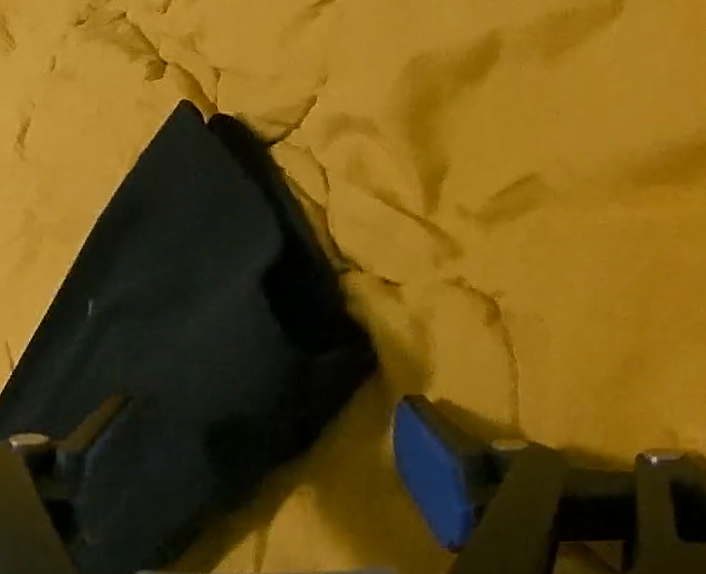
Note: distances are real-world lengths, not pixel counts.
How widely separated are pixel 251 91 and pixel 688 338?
0.208 m

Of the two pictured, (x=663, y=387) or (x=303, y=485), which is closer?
(x=663, y=387)

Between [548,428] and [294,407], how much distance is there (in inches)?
2.97

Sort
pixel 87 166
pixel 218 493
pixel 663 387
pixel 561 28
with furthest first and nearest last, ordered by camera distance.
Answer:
pixel 87 166 > pixel 218 493 > pixel 561 28 > pixel 663 387

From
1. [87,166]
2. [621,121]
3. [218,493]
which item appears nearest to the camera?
[621,121]

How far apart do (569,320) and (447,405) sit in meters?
0.036

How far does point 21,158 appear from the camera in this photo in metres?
0.520

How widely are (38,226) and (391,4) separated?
303mm

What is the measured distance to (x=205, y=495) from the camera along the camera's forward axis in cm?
19.3

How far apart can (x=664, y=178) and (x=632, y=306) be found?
0.089ft

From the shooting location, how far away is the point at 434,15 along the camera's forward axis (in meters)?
0.202

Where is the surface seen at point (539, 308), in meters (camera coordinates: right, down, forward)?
(0.040, 0.005, 0.145)

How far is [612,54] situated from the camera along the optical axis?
0.149 m

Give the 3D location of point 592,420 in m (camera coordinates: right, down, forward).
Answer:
(0.047, 0.026, 0.128)

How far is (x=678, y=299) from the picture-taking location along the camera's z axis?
0.396 feet

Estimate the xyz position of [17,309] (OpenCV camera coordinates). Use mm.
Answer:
(-212, 17, 407)

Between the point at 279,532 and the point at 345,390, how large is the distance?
43mm

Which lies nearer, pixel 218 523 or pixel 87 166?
pixel 218 523

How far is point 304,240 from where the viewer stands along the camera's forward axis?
21.2 cm

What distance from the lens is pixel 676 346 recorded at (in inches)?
4.69

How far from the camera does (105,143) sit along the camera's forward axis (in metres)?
0.375

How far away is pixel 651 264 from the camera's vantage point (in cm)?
12.7

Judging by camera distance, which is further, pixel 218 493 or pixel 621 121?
pixel 218 493
